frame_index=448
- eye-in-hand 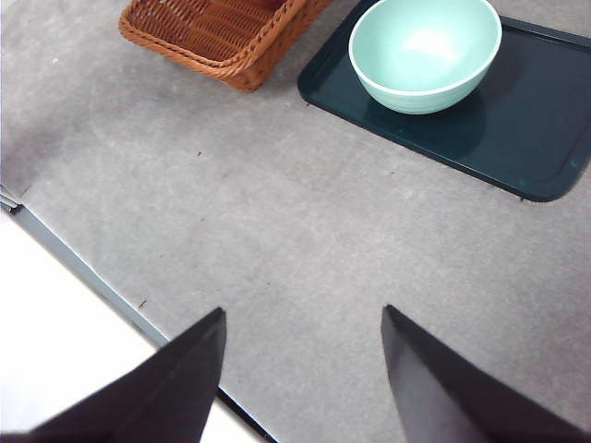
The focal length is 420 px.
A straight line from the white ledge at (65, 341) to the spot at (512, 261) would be 38 cm long.
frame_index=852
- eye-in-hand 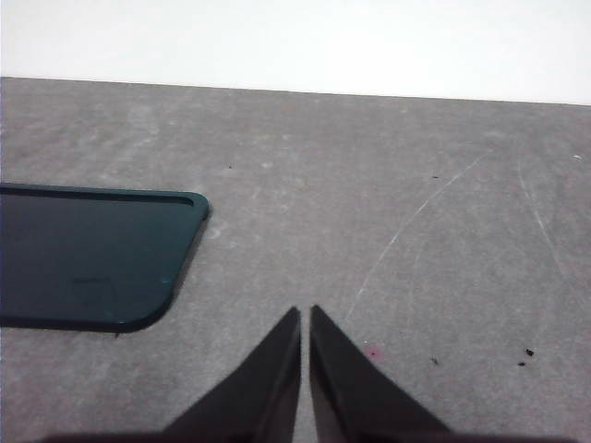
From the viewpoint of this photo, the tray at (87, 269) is 30 cm away.
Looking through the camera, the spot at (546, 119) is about 62 cm away.
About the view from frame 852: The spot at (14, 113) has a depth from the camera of 56 cm.
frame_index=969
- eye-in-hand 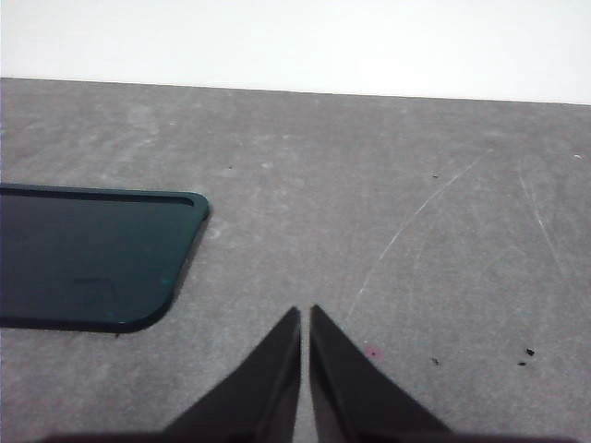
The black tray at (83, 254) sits 32 cm from the camera.
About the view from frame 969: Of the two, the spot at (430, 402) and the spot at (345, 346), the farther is the spot at (430, 402).
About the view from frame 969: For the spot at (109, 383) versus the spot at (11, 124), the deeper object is the spot at (11, 124).
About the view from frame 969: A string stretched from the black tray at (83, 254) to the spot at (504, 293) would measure 31 cm.
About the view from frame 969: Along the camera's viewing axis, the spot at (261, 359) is 9 cm out.
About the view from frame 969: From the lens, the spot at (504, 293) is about 30 cm away.
